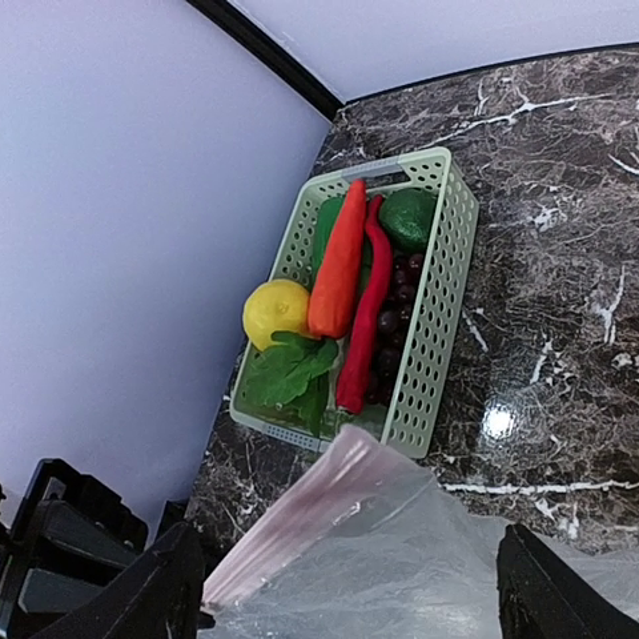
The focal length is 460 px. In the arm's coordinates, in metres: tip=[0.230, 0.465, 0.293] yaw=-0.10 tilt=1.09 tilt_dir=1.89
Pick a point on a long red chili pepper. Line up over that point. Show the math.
Long red chili pepper: pixel (353, 380)
Where the gripper would land: (583, 530)
Gap right in the picture ≈ -0.149 m
Gap up in the picture ≈ 0.136 m
Picture right, in the arm's axes = (cos(yaw), sin(yaw)) = (cos(-0.10), sin(-0.10)) = (0.995, -0.100)
Picture up, in the arm's axes = (-sin(yaw), cos(yaw)) = (0.100, 0.995)
Move = gap right * picture right + gap up * picture up = -0.149 * (0.995, -0.100) + 0.136 * (0.100, 0.995) = (-0.135, 0.150) m
Goal = tip + move = (0.230, 0.465) + (-0.135, 0.150) = (0.095, 0.615) m
Distance to move = sqrt((-0.135)^2 + 0.150^2) = 0.202 m
Lined up before moving (within 0.02 m)? 0.202 >= 0.02, so no
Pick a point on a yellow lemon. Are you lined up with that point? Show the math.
Yellow lemon: pixel (276, 306)
Where the gripper would land: (583, 530)
Gap right in the picture ≈ -0.219 m
Gap up in the picture ≈ 0.217 m
Picture right, in the arm's axes = (cos(yaw), sin(yaw)) = (cos(-0.10), sin(-0.10)) = (0.995, -0.100)
Picture up, in the arm's axes = (-sin(yaw), cos(yaw)) = (0.100, 0.995)
Move = gap right * picture right + gap up * picture up = -0.219 * (0.995, -0.100) + 0.217 * (0.100, 0.995) = (-0.196, 0.238) m
Goal = tip + move = (0.230, 0.465) + (-0.196, 0.238) = (0.034, 0.703) m
Distance to move = sqrt((-0.196)^2 + 0.238^2) = 0.308 m
Lined up (within 0.02 m)? 0.308 >= 0.02, so no
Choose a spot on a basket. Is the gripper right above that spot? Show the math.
Basket: pixel (404, 425)
Where the gripper would land: (583, 530)
Gap right in the picture ≈ -0.119 m
Gap up in the picture ≈ 0.098 m
Picture right, in the arm's axes = (cos(yaw), sin(yaw)) = (cos(-0.10), sin(-0.10)) = (0.995, -0.100)
Picture up, in the arm's axes = (-sin(yaw), cos(yaw)) = (0.100, 0.995)
Move = gap right * picture right + gap up * picture up = -0.119 * (0.995, -0.100) + 0.098 * (0.100, 0.995) = (-0.109, 0.109) m
Goal = tip + move = (0.230, 0.465) + (-0.109, 0.109) = (0.121, 0.574) m
Distance to move = sqrt((-0.109)^2 + 0.109^2) = 0.154 m
Lined up (within 0.02 m)? 0.154 >= 0.02, so no
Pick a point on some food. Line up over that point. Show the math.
Food: pixel (329, 312)
Where the gripper would land: (583, 530)
Gap right in the picture ≈ -0.172 m
Gap up in the picture ≈ 0.206 m
Picture right, in the arm's axes = (cos(yaw), sin(yaw)) = (cos(-0.10), sin(-0.10)) = (0.995, -0.100)
Picture up, in the arm's axes = (-sin(yaw), cos(yaw)) = (0.100, 0.995)
Move = gap right * picture right + gap up * picture up = -0.172 * (0.995, -0.100) + 0.206 * (0.100, 0.995) = (-0.151, 0.222) m
Goal = tip + move = (0.230, 0.465) + (-0.151, 0.222) = (0.079, 0.687) m
Distance to move = sqrt((-0.151)^2 + 0.222^2) = 0.268 m
Lined up before moving (within 0.02 m)? 0.268 >= 0.02, so no
